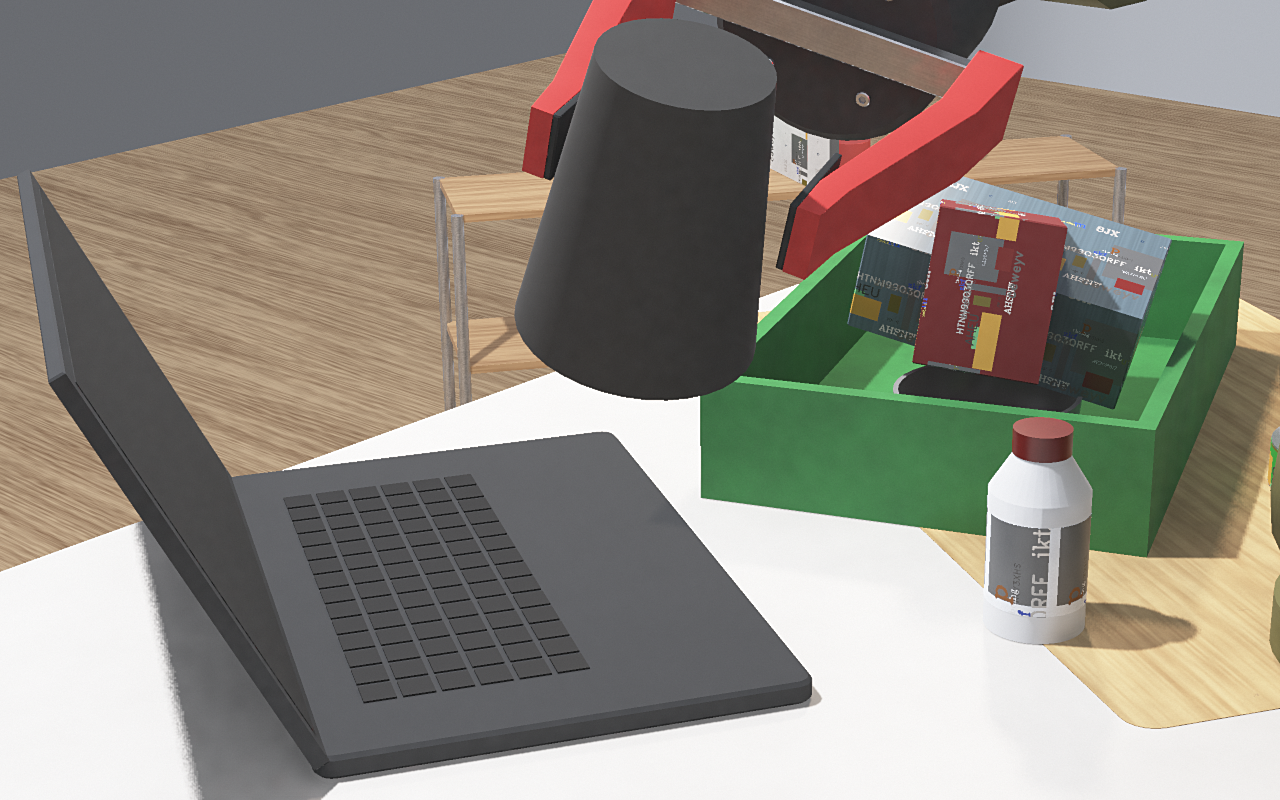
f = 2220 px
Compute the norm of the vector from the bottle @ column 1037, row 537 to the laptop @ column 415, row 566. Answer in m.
0.33
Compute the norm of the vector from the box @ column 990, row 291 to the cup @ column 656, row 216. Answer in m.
0.72
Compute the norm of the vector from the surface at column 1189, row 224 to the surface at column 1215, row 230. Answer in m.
0.07
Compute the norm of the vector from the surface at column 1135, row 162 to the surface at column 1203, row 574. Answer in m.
4.72
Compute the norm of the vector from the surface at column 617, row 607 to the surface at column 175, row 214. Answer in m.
4.48
